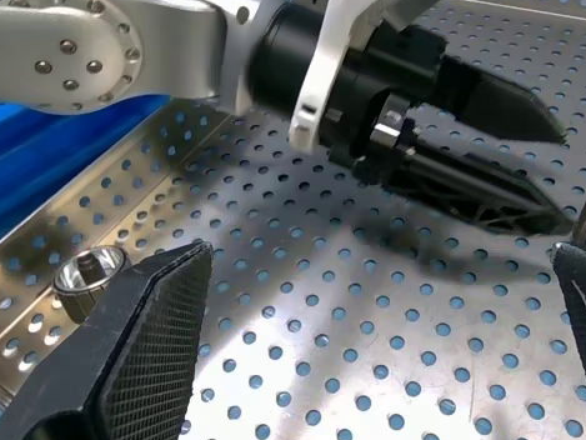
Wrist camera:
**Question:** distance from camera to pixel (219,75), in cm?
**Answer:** around 20.8 cm

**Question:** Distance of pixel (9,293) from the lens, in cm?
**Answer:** around 24.0 cm

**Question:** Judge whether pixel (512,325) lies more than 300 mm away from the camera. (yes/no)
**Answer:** no

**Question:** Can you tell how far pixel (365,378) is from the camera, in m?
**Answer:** around 0.198 m

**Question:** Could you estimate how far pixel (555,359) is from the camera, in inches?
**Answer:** around 7.4 in

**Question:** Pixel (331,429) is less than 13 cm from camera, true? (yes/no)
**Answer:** no

